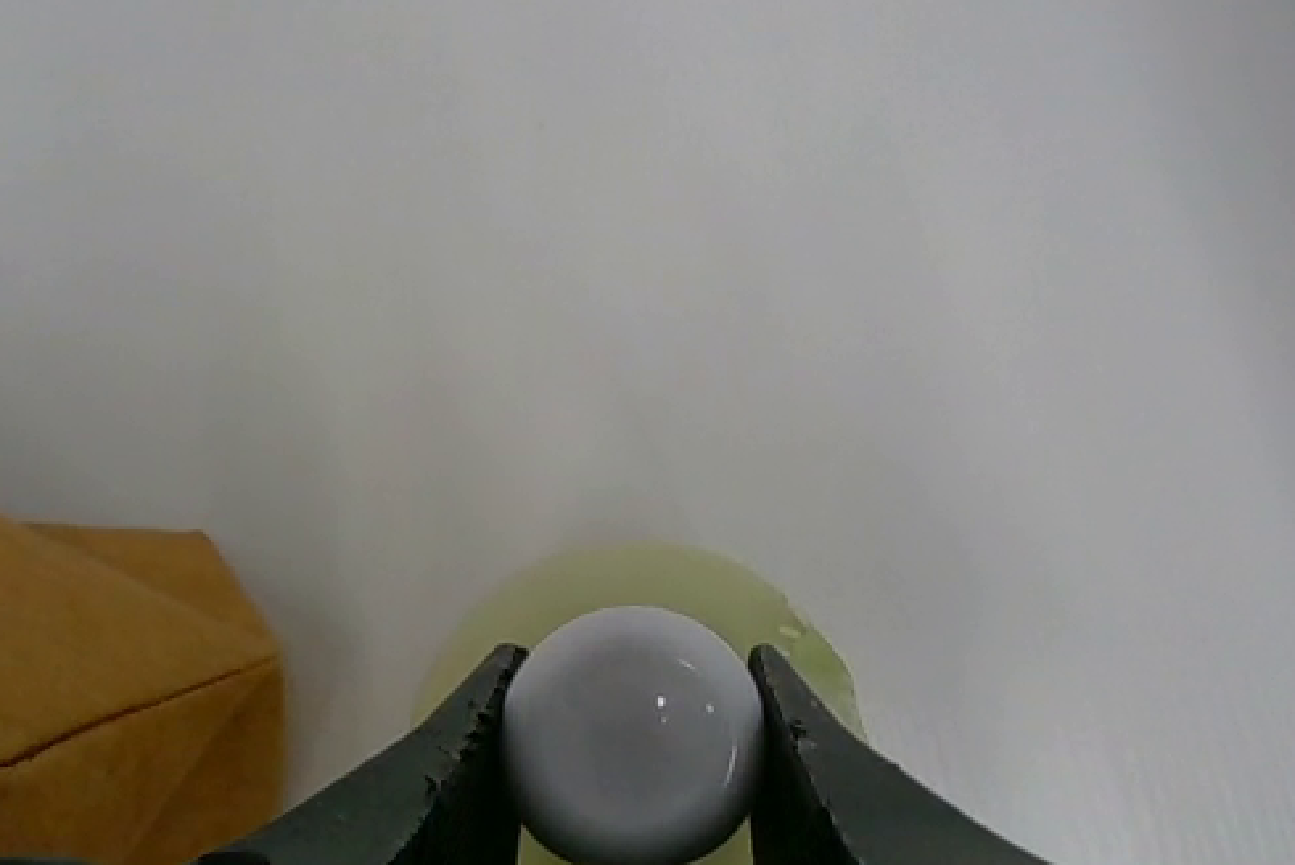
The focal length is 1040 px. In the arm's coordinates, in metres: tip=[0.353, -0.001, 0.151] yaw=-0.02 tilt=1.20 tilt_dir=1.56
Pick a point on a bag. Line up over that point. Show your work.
Bag: pixel (1, 652)
Spot straight below the gripper: (637, 668)
Offset right in the image ≈ -0.112 m
Offset up in the image ≈ 0.008 m
Image right, in the arm's axes = (cos(yaw), sin(yaw)) = (cos(-0.02), sin(-0.02)) = (1.000, -0.020)
Image up, in the arm's axes = (-sin(yaw), cos(yaw)) = (0.020, 1.000)
Move = offset right × image right + offset up × image up = -0.112 × (1.000, -0.020) + 0.008 × (0.020, 1.000) = (-0.112, 0.010) m
Goal = tip + move = (0.353, -0.001) + (-0.112, 0.010) = (0.241, 0.009) m
Length of the move = √((-0.112)² + 0.010²) = 0.112 m
Lined up before the move (within 0.02 m)? 0.112 ≥ 0.02, so no
